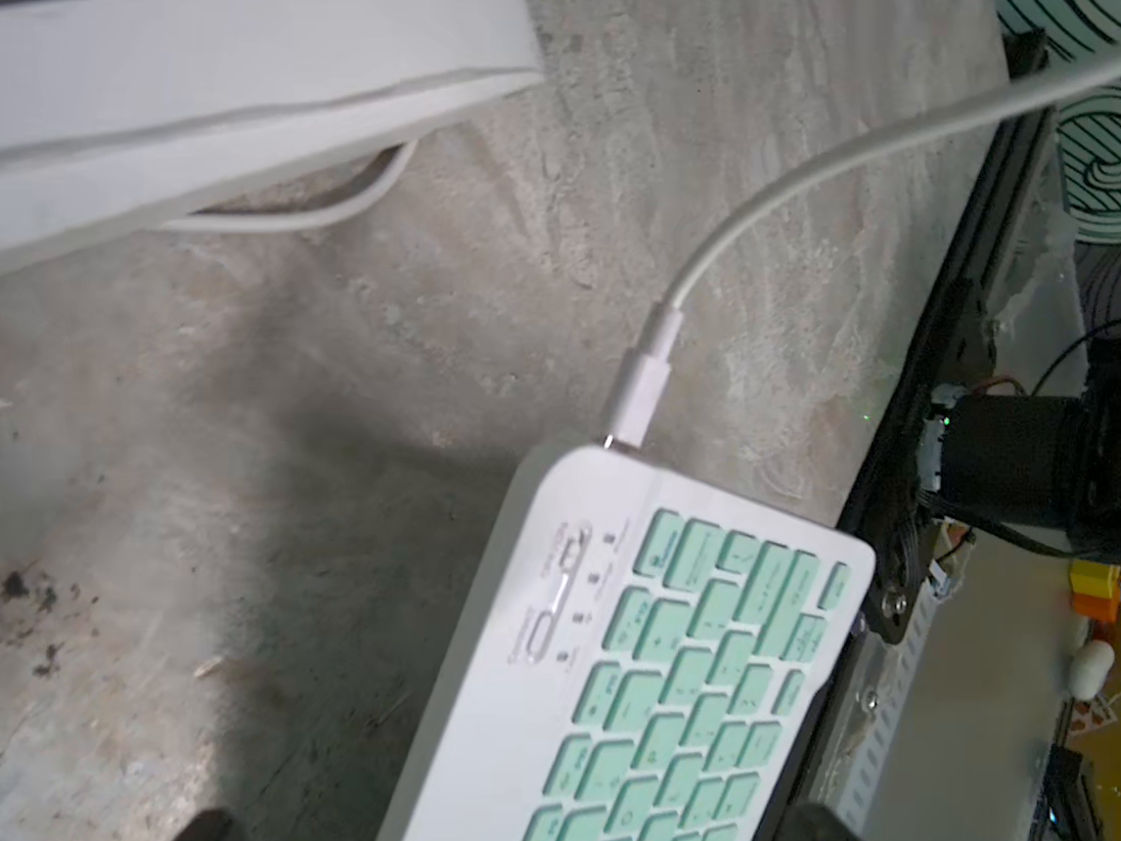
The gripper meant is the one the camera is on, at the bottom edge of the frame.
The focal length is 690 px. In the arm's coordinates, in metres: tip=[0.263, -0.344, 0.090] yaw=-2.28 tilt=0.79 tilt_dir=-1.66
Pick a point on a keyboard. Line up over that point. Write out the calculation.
Keyboard: pixel (662, 605)
Spot straight below the gripper: (289, 672)
Gap right in the image ≈ 0.055 m
Gap up in the image ≈ 0.018 m
Image right, in the arm's axes = (cos(yaw), sin(yaw)) = (cos(-2.28), sin(-2.28)) = (-0.651, -0.759)
Image up, in the arm's axes = (-sin(yaw), cos(yaw)) = (0.759, -0.651)
Move = gap right × image right + gap up × image up = 0.055 × (-0.651, -0.759) + 0.018 × (0.759, -0.651) = (-0.022, -0.053) m
New position = tip + move = (0.263, -0.344) + (-0.022, -0.053) = (0.241, -0.397) m
Distance to move = √((-0.022)² + (-0.053)²) = 0.057 m
Lined up before moving (within 0.02 m)? 0.057 ≥ 0.02, so no
